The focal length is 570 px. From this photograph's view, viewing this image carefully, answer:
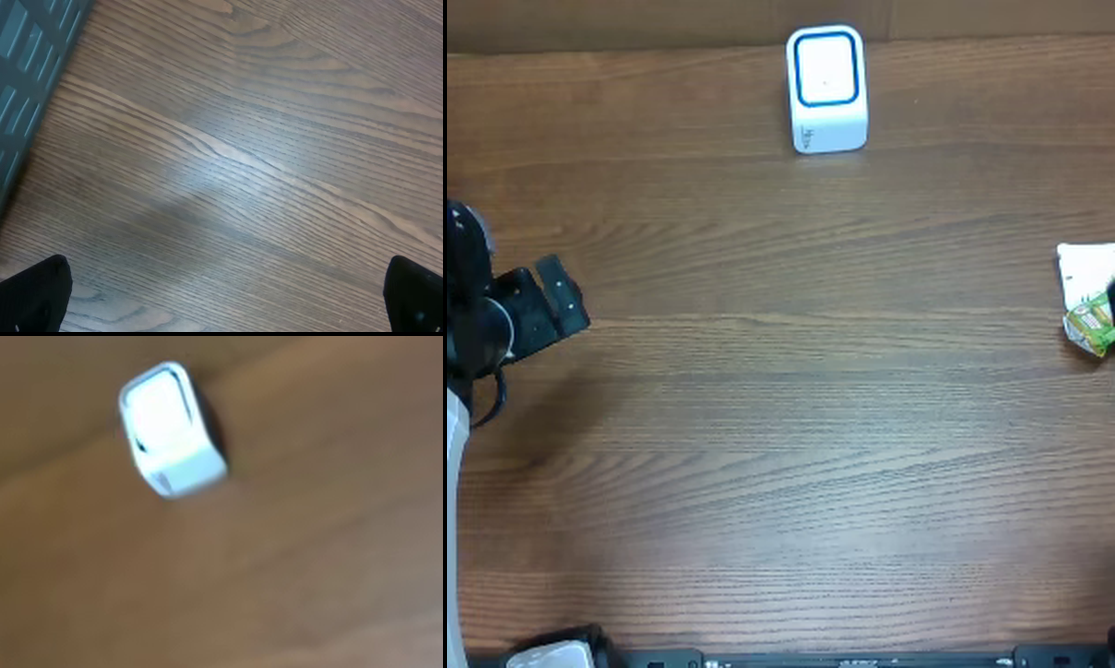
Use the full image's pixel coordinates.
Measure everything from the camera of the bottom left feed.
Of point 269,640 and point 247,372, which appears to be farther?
point 247,372

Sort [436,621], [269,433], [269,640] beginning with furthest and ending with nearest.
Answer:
[269,433] > [269,640] > [436,621]

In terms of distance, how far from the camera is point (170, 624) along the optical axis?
1.956ft

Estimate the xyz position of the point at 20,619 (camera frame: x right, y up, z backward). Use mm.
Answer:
(-263, -153, -715)

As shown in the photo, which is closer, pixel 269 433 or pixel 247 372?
pixel 269 433

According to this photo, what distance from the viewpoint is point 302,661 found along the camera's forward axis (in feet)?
1.67

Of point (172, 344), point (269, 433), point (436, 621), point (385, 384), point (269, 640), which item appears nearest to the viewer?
point (436, 621)

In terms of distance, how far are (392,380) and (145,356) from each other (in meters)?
0.29

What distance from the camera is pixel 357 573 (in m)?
0.53

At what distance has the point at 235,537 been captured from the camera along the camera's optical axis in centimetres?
61.1

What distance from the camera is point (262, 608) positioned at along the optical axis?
21.84 inches

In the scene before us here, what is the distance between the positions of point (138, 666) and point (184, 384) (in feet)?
1.02

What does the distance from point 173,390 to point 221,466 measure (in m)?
0.10

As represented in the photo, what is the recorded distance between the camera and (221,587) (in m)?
0.59

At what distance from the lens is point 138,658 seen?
0.59 meters

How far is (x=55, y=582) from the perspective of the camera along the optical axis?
2.351 ft

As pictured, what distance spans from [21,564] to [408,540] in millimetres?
504

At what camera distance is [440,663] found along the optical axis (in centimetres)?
45.9

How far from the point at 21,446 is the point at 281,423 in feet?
1.36

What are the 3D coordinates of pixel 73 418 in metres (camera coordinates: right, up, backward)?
(-0.213, 0.120, -0.805)

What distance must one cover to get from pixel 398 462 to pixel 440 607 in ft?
0.48

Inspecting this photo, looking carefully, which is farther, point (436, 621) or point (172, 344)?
point (172, 344)

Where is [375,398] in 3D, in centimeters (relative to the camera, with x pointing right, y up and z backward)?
(15.2, 10.4, -61.3)
